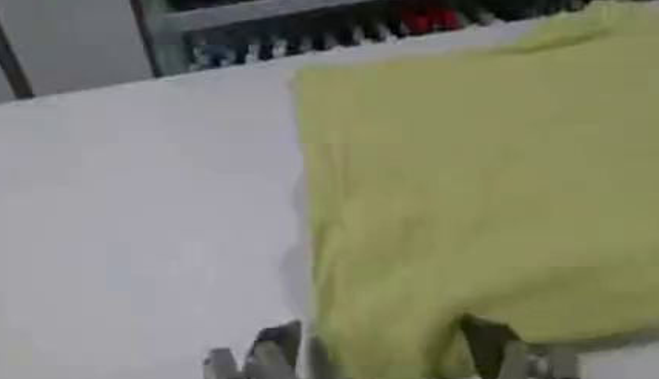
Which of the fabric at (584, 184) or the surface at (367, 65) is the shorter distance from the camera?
Going with the fabric at (584, 184).
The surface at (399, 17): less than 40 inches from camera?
No.
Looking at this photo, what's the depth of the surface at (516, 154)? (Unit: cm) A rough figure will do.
Roughly 36 centimeters.
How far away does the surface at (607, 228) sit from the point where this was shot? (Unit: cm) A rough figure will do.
27 centimeters, roughly.
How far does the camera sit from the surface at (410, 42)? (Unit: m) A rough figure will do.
Roughly 0.61 meters from the viewpoint.
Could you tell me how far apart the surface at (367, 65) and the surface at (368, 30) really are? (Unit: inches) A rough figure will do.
I'd say 38 inches.
